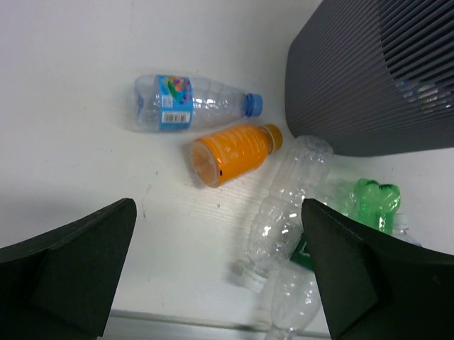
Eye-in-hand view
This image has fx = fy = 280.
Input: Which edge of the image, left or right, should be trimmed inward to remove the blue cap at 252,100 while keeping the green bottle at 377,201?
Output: left
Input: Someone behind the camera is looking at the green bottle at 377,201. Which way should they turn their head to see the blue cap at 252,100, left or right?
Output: left
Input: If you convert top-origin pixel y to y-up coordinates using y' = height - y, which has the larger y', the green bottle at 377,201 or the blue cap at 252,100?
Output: the blue cap
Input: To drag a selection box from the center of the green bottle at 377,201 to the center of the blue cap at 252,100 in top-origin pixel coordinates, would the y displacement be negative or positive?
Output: negative
